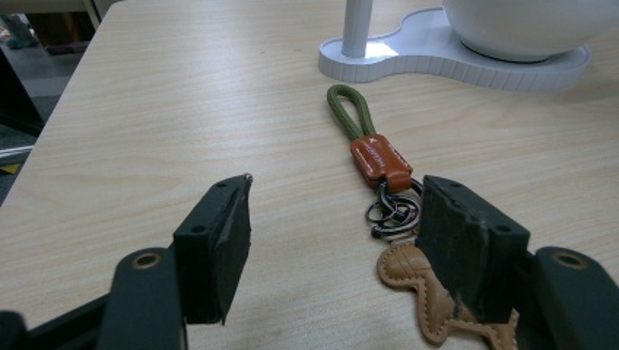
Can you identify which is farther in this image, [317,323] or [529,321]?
[317,323]

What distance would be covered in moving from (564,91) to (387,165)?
205 mm

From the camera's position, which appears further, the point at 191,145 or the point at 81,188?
the point at 191,145

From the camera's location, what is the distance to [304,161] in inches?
7.19

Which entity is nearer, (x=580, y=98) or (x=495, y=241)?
(x=495, y=241)

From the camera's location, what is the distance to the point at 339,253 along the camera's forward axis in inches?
5.47

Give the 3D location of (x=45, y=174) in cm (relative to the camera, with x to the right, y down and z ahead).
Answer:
(-14.1, -0.1, 16.8)

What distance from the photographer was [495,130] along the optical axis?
0.701 feet

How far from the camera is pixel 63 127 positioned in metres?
0.199

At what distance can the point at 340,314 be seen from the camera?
0.392 feet

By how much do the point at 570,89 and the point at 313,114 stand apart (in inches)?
8.67

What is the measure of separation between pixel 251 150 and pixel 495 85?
206mm

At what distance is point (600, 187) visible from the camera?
0.176m

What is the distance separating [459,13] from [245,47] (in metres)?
0.186

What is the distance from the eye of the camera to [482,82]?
0.845 ft

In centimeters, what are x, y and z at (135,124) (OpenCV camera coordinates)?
(-11.3, -3.3, 20.3)

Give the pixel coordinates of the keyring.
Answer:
(380,181)

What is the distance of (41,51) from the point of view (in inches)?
70.68
